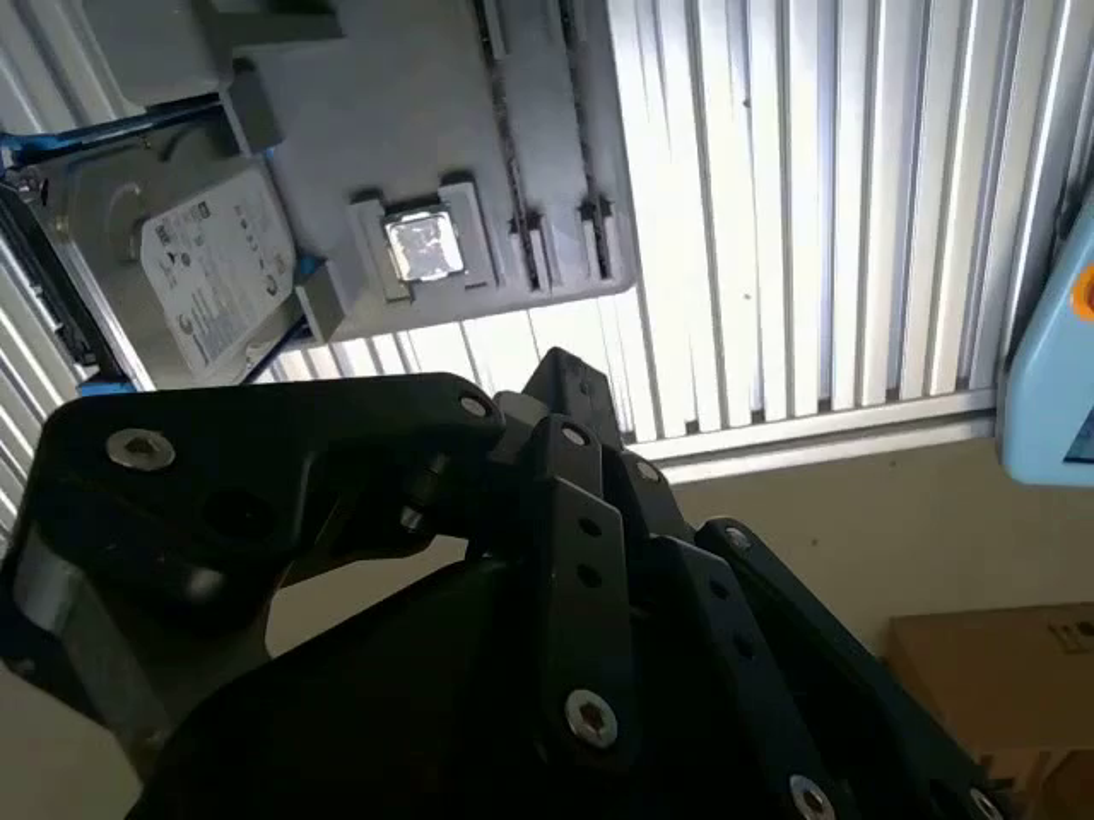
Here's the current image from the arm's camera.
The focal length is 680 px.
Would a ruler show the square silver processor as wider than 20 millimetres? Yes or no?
yes

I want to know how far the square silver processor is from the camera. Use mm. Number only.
337

